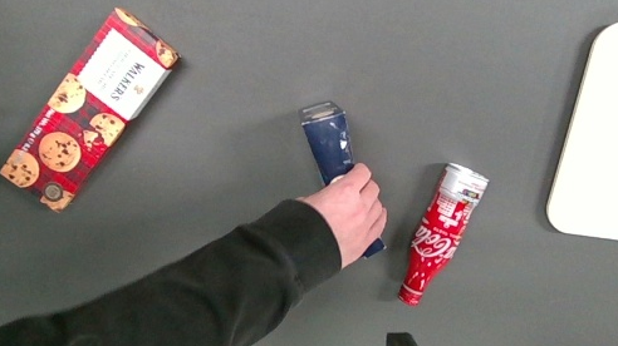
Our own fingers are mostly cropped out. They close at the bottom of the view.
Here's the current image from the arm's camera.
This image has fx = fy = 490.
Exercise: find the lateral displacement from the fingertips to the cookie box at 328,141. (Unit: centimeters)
7.2 cm right.
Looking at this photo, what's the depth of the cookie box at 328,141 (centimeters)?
~53.4 cm.
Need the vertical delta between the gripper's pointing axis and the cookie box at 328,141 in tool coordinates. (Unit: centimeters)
3.2 cm up.
